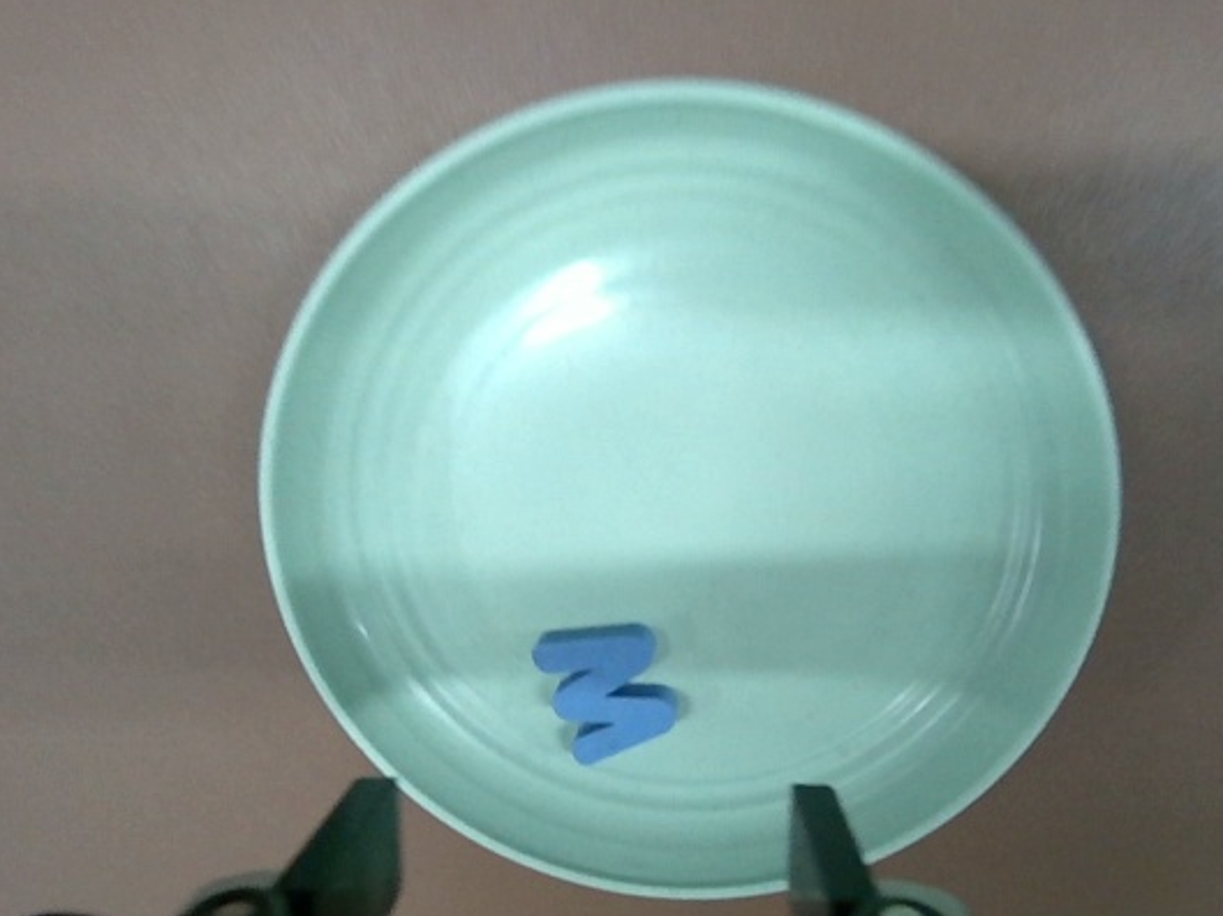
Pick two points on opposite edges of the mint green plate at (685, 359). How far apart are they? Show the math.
Real span ≈ 19.7 cm
Opposite edges: (284, 619), (1091, 356)
Span in the image = sqrt((1091 - 284)^2 + (619 - 356)^2) = 849 px
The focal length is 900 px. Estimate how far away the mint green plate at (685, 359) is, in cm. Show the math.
Depth = focal length * real span / span in the image = 900 * 19.7 / 849 = 20.9 cm
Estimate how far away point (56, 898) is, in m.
0.289
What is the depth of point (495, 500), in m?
0.233
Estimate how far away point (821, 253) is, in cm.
20.6
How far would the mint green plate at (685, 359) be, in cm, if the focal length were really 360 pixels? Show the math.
Depth = focal length * real span / span in the image = 360 * 19.7 / 849 = 8.4 cm
